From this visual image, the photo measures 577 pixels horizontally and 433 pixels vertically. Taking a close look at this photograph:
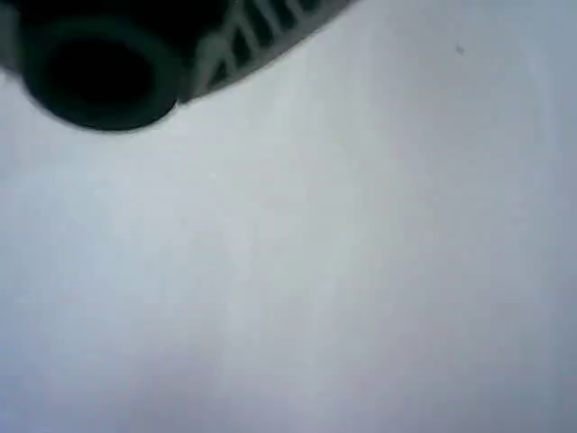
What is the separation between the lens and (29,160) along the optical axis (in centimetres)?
18.8

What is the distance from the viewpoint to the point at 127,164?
0.189 meters

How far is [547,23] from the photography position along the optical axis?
165 mm

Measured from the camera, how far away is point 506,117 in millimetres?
178

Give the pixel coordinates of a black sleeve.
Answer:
(100, 76)

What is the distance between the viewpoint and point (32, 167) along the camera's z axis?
19.0cm

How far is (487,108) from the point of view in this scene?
17.7 centimetres

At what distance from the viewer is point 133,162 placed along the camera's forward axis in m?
0.189
